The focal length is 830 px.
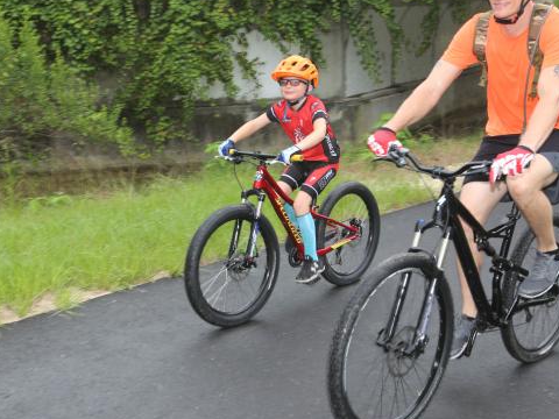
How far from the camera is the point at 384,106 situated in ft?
44.8

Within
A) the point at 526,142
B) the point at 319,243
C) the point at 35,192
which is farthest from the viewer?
the point at 35,192

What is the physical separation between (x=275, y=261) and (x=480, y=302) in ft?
6.18

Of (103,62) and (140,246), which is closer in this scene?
(140,246)

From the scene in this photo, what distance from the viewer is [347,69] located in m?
13.0

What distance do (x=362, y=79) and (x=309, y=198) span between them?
316 inches

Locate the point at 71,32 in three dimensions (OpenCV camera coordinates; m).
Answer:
(-2.79, -2.39, 11.22)

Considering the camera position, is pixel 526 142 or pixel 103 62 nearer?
pixel 526 142

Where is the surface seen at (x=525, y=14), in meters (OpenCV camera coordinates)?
(1.18, -0.93, 3.92)

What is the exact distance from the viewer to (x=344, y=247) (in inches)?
243

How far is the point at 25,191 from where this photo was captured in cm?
1102

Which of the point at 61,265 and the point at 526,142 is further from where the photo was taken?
the point at 61,265

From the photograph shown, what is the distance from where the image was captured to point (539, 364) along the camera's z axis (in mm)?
4569

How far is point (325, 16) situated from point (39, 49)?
14.0ft

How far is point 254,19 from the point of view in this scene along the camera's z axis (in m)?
11.8

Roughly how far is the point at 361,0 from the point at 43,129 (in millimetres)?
4872

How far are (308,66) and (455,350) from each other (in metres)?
2.35

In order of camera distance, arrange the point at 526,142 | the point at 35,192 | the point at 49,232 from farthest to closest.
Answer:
the point at 35,192 → the point at 49,232 → the point at 526,142

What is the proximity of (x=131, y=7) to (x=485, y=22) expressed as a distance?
26.1ft

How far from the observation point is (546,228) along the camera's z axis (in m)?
4.09

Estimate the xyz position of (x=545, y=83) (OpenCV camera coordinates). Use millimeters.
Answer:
(1231, -585, 3792)

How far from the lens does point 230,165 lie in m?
10.9

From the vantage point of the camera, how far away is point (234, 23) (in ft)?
38.1
